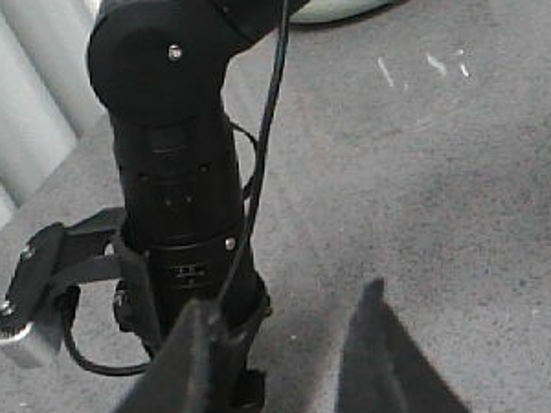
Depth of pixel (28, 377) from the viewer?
About 68.0 cm.
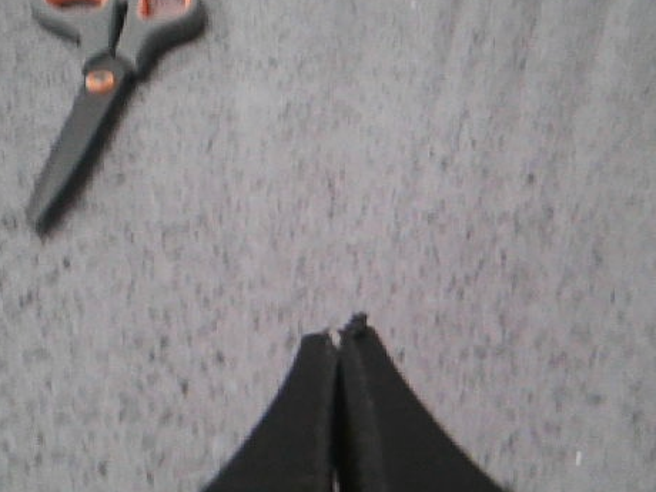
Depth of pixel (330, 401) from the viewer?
About 9.1 cm.
